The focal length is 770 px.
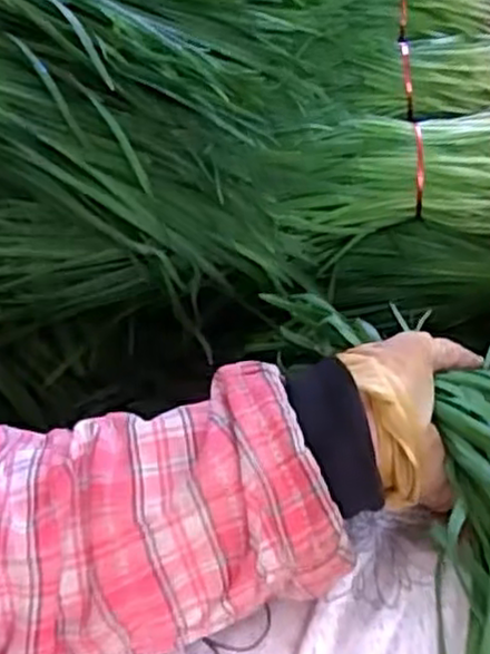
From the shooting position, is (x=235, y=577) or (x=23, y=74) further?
(x=23, y=74)

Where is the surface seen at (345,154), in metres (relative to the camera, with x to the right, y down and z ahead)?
(0.081, -0.140, 0.609)

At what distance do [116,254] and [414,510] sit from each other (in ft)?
1.095

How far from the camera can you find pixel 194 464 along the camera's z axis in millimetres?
318

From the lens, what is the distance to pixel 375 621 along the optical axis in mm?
340

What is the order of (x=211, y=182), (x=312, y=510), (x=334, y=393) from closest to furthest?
(x=312, y=510) < (x=334, y=393) < (x=211, y=182)

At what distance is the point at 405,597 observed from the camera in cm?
34.2

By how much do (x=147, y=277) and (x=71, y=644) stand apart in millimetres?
333

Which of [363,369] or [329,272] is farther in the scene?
[329,272]

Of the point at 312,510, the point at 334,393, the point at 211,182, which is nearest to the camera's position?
the point at 312,510

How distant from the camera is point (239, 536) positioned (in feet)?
1.044

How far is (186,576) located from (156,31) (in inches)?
17.98

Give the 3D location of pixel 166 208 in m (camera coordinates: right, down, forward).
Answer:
(-0.060, -0.093, 0.604)

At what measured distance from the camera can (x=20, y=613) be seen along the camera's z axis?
31.3 cm

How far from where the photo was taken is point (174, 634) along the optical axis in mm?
334

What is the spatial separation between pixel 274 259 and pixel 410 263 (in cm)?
12.2

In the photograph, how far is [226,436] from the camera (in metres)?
0.321

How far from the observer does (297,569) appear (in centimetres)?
31.5

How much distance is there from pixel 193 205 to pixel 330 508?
0.341 m

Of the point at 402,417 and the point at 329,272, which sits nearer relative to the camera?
the point at 402,417

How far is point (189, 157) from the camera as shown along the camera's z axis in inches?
23.55

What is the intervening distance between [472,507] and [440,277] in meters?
0.346

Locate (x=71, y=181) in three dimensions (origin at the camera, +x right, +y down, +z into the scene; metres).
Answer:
(-0.131, -0.113, 0.601)
